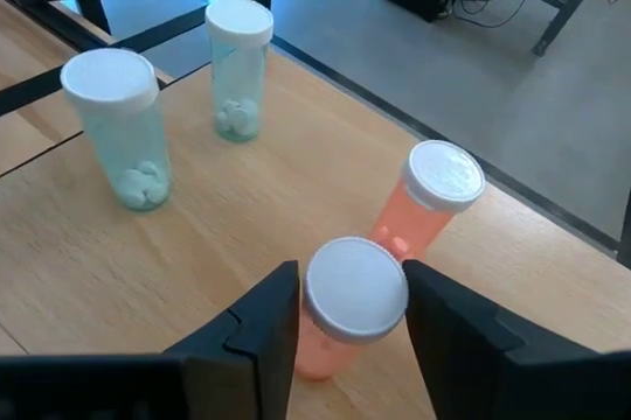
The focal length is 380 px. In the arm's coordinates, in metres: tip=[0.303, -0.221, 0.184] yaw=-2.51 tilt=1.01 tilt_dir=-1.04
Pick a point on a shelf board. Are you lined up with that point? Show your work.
Shelf board: pixel (208, 268)
Going straight down, the gripper lands at: (357, 275)
Gap right in the picture ≈ -0.049 m
Gap up in the picture ≈ 0.021 m
Picture right, in the arm's axes = (cos(yaw), sin(yaw)) = (cos(-2.51), sin(-2.51)) = (-0.807, -0.590)
Picture up, in the arm's axes = (-sin(yaw), cos(yaw)) = (0.590, -0.807)
Move = gap right × picture right + gap up × picture up = -0.049 × (-0.807, -0.590) + 0.021 × (0.590, -0.807) = (0.052, 0.012) m
New position = tip + move = (0.303, -0.221) + (0.052, 0.012) = (0.355, -0.209) m
Length of the move = √(0.052² + 0.012²) = 0.053 m
Lined up (within 0.02 m)? 0.053 ≥ 0.02, so no
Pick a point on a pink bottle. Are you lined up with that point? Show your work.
Pink bottle: pixel (347, 296)
Going straight down, the gripper lands at: (357, 275)
Gap right in the picture ≈ -0.006 m
Gap up in the picture ≈ -0.013 m
Picture right, in the arm's axes = (cos(yaw), sin(yaw)) = (cos(-2.51), sin(-2.51)) = (-0.807, -0.590)
Picture up, in the arm's axes = (-sin(yaw), cos(yaw)) = (0.590, -0.807)
Move = gap right × picture right + gap up × picture up = -0.006 × (-0.807, -0.590) + (-0.013) × (0.590, -0.807) = (-0.003, 0.014) m
New position = tip + move = (0.303, -0.221) + (-0.003, 0.014) = (0.300, -0.207) m
Length of the move = √((-0.003)² + 0.014²) = 0.014 m
Lined up (within 0.02 m)? 0.014 < 0.02, so yes
